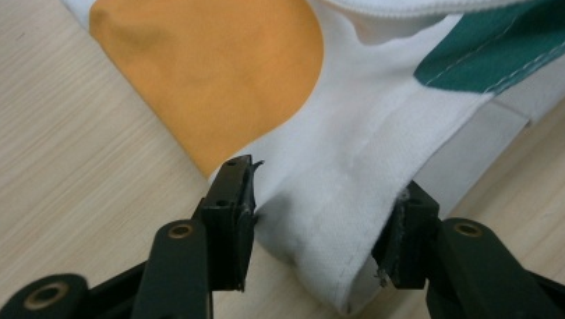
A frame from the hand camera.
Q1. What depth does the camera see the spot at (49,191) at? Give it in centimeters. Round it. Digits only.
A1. 17

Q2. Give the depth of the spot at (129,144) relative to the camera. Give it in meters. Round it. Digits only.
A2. 0.17

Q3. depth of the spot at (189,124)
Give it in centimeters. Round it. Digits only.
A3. 16

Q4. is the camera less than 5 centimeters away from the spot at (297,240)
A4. No

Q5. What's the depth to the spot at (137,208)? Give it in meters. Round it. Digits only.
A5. 0.15

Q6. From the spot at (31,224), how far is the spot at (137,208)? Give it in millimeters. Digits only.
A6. 63

